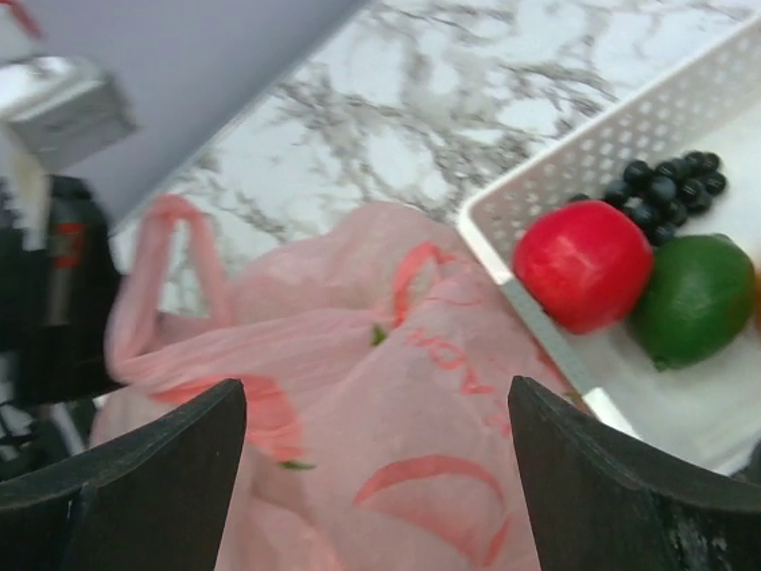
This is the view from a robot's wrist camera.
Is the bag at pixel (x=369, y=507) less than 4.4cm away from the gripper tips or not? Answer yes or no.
No
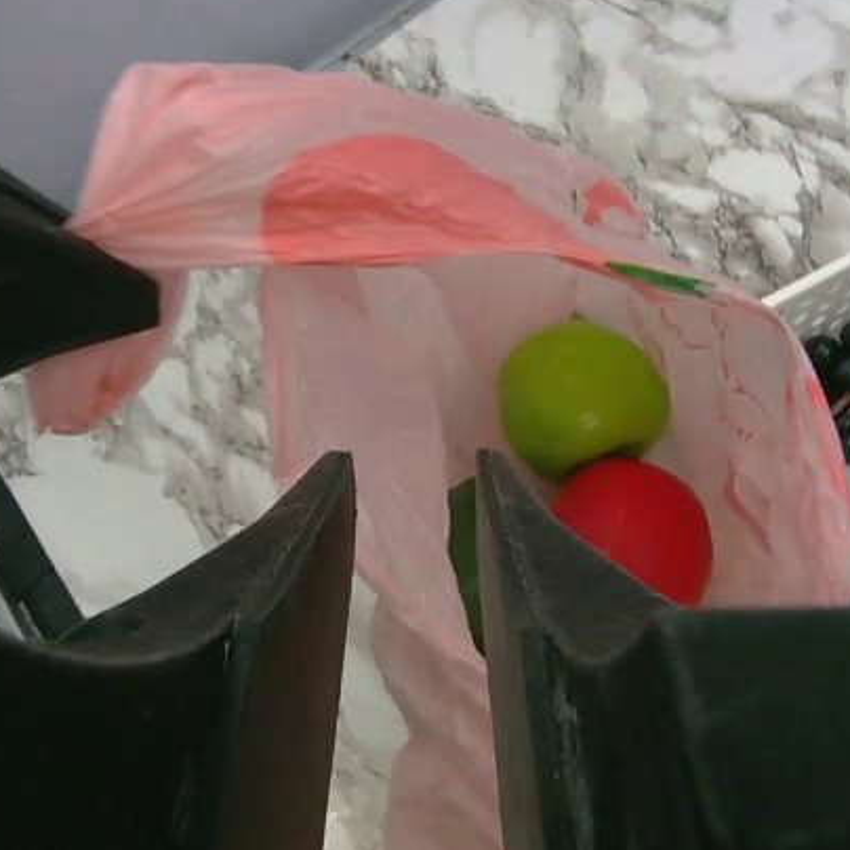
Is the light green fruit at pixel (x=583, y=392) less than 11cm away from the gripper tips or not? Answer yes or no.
No
